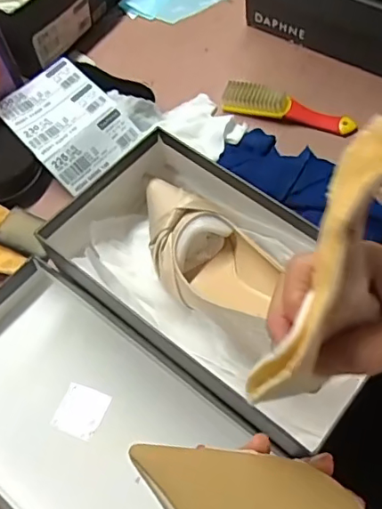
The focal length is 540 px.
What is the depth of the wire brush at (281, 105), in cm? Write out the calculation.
Edge pixels: (222, 97), (358, 126)
True span parallel to the image plane ≈ 16.3 cm
Span in the image = √((358 − 222)² + (126 − 97)²) = 139 px
Distance = focal length × true span / span in the image = 540 × 16.3 / 139 = 63.3 cm
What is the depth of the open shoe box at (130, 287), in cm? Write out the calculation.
Edge pixels: (93, 182), (354, 396)
True span parallel to the image plane ≈ 30.5 cm
Span in the image = √((354 − 93)² + (396 − 182)²) = 338 px
Distance = focal length × true span / span in the image = 540 × 30.5 / 338 = 48.7 cm
